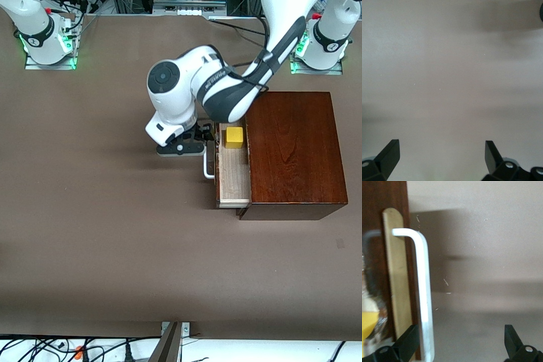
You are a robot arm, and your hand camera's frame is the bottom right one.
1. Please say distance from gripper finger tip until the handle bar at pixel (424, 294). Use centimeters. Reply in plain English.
That's about 5.7 cm.
